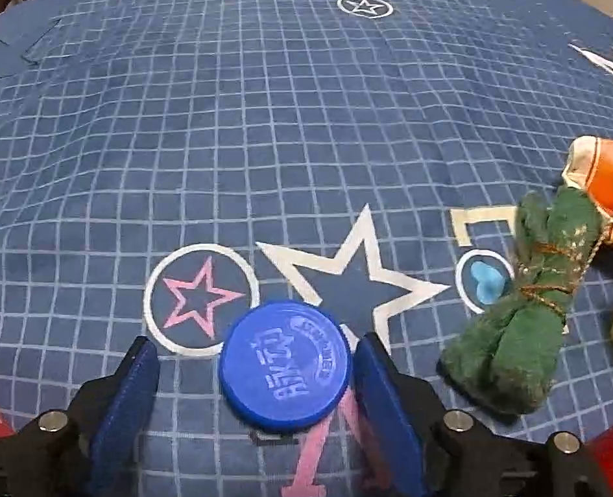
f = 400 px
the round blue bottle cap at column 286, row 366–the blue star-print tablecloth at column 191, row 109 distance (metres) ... 0.14
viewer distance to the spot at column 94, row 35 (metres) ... 0.24
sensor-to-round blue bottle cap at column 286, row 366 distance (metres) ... 0.12
